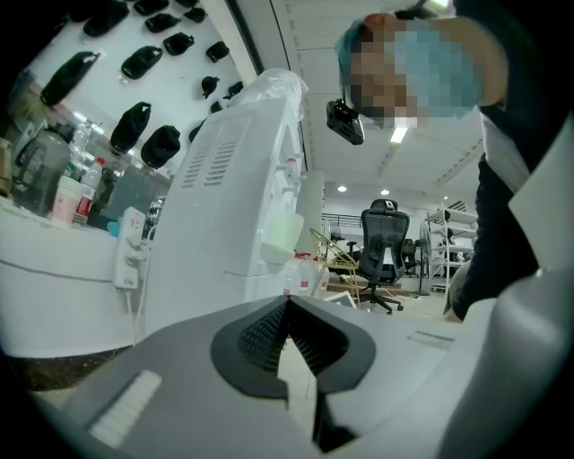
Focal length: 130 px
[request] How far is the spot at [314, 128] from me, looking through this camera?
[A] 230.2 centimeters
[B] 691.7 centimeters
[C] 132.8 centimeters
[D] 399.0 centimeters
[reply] A
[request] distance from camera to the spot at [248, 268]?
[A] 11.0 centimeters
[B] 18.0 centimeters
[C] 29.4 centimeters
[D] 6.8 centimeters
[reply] B
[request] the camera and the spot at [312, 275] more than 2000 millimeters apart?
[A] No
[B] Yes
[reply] A
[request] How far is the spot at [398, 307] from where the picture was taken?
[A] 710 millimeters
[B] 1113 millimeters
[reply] B
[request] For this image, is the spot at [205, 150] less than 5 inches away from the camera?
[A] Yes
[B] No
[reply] B
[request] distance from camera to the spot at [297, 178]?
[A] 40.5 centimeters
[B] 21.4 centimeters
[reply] A
